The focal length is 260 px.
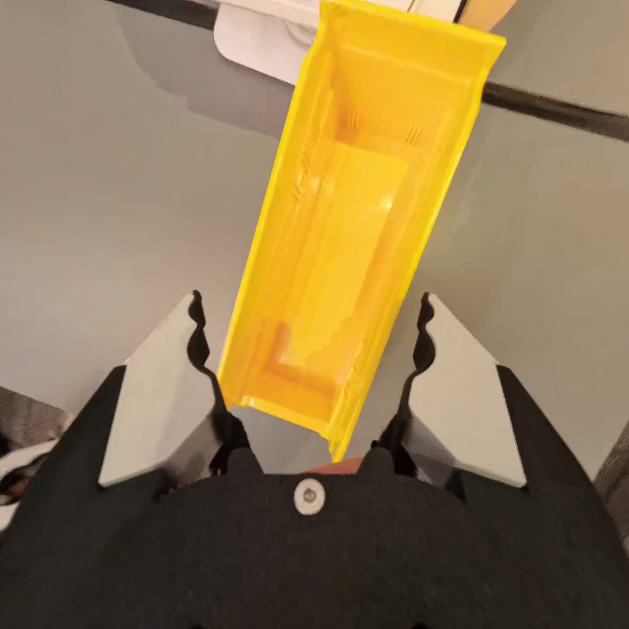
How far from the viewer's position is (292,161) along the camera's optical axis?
19.5 centimetres

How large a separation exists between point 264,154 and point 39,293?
15.85 inches

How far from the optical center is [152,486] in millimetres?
55

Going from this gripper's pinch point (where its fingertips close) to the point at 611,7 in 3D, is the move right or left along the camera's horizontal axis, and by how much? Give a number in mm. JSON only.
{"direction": "right", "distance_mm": 310}

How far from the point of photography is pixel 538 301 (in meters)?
0.33

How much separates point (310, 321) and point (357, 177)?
166 millimetres

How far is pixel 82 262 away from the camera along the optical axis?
15.28 inches

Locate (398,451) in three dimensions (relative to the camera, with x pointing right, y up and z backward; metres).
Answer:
(0.081, -0.132, -0.254)

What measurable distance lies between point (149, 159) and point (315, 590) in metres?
0.46

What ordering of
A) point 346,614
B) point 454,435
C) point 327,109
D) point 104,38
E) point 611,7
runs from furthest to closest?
point 104,38, point 611,7, point 327,109, point 454,435, point 346,614

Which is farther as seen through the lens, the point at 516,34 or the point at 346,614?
the point at 516,34

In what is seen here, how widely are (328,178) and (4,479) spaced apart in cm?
51.4

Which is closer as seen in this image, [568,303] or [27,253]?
[568,303]

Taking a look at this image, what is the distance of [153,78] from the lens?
1.109 feet

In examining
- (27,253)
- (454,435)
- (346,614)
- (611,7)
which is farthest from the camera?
(27,253)

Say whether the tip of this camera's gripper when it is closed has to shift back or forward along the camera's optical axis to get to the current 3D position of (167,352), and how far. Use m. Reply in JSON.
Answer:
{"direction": "back", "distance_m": 0.064}

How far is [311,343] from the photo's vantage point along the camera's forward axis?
1.043ft

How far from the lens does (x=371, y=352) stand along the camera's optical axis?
216 mm

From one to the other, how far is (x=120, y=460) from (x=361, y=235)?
0.28 meters

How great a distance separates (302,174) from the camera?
0.729 ft

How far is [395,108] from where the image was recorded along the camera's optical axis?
0.727ft

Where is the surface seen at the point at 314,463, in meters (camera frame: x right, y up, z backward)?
(-0.001, -0.224, -0.395)

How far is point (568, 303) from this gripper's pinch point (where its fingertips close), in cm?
35.3

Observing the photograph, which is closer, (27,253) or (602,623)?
(602,623)

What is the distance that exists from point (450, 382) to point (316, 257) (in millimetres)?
239

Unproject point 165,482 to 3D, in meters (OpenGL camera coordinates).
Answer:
(-0.033, -0.037, -0.058)

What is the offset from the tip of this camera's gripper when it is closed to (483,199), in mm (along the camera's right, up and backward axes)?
(203, 122, -164)
